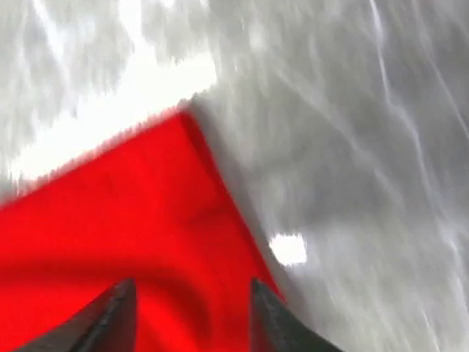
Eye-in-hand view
Give the depth of the red cloth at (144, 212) relative to the camera. In centimetres, please. No need to be exact. 18 cm
Should the end effector go left or right so it's aligned with the red cloth? Left
